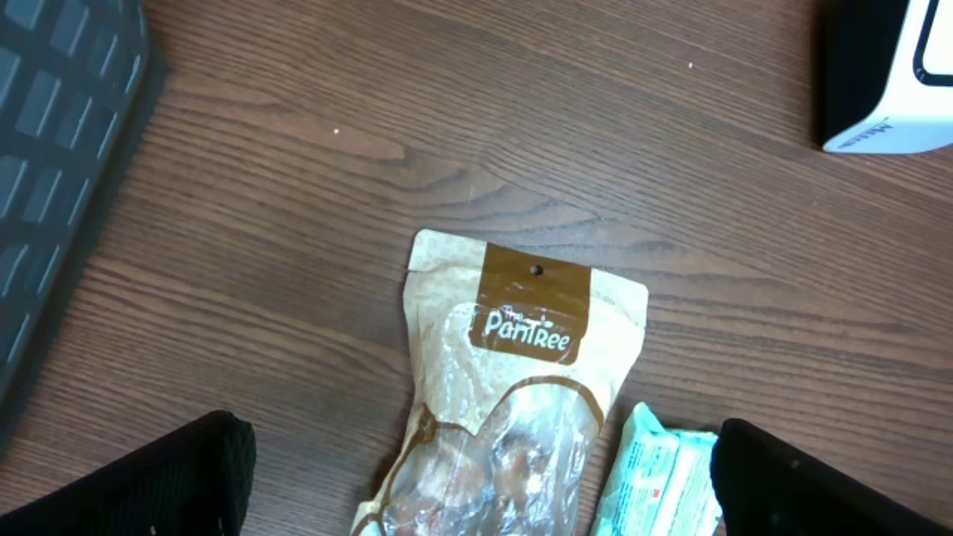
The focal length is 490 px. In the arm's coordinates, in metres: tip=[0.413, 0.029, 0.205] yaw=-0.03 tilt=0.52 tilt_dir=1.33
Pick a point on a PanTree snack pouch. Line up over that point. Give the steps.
PanTree snack pouch: pixel (527, 320)
Going straight down, the gripper lands at: (437, 343)
Error right in the image ≈ 0.053 m
Error up in the image ≈ 0.014 m
Image right, in the arm's axes = (cos(yaw), sin(yaw)) = (cos(-0.03), sin(-0.03)) = (1.000, -0.030)
Image up, in the arm's axes = (-sin(yaw), cos(yaw)) = (0.030, 1.000)
Move = error right × image right + error up × image up = 0.053 × (1.000, -0.030) + 0.014 × (0.030, 1.000) = (0.053, 0.012) m
Goal = tip + move = (0.413, 0.029) + (0.053, 0.012) = (0.466, 0.041) m
Length of the move = √(0.053² + 0.012²) = 0.054 m
Lined up to begin with (within 0.02 m)? 0.054 ≥ 0.02, so no
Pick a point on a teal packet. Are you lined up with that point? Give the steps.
Teal packet: pixel (660, 503)
Going straight down, the gripper lands at: (437, 343)
Error right in the image ≈ 0.135 m
Error up in the image ≈ -0.096 m
Image right, in the arm's axes = (cos(yaw), sin(yaw)) = (cos(-0.03), sin(-0.03)) = (1.000, -0.030)
Image up, in the arm's axes = (-sin(yaw), cos(yaw)) = (0.030, 1.000)
Move = error right × image right + error up × image up = 0.135 × (1.000, -0.030) + (-0.096) × (0.030, 1.000) = (0.132, -0.100) m
Goal = tip + move = (0.413, 0.029) + (0.132, -0.100) = (0.545, -0.071) m
Length of the move = √(0.132² + (-0.100)²) = 0.166 m
Lined up (within 0.02 m)? 0.166 ≥ 0.02, so no
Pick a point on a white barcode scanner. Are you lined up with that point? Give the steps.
White barcode scanner: pixel (888, 51)
Going straight down, the gripper lands at: (437, 343)
Error right in the image ≈ 0.252 m
Error up in the image ≈ 0.170 m
Image right, in the arm's axes = (cos(yaw), sin(yaw)) = (cos(-0.03), sin(-0.03)) = (1.000, -0.030)
Image up, in the arm's axes = (-sin(yaw), cos(yaw)) = (0.030, 1.000)
Move = error right × image right + error up × image up = 0.252 × (1.000, -0.030) + 0.170 × (0.030, 1.000) = (0.257, 0.162) m
Goal = tip + move = (0.413, 0.029) + (0.257, 0.162) = (0.670, 0.191) m
Length of the move = √(0.257² + 0.162²) = 0.304 m
Lined up (within 0.02 m)? 0.304 ≥ 0.02, so no
